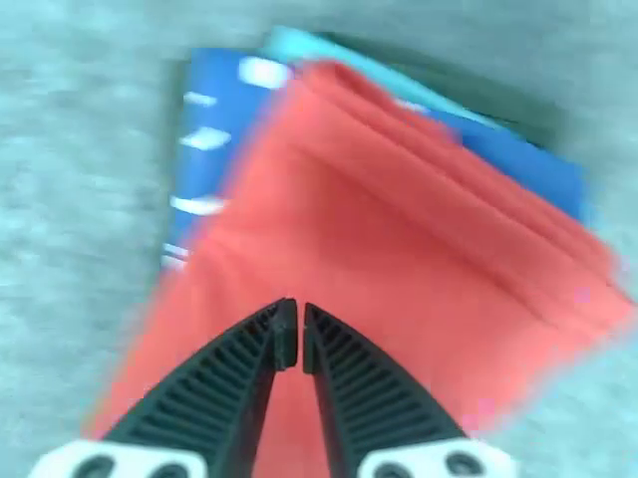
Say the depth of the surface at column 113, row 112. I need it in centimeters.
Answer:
19.2 centimeters
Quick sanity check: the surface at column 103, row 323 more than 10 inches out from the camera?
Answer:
no
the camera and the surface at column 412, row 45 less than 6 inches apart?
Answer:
no
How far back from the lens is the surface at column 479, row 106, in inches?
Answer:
8.3 inches
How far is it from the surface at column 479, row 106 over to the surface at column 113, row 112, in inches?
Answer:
6.4 inches
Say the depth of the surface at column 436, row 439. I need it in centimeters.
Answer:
8.2 centimeters
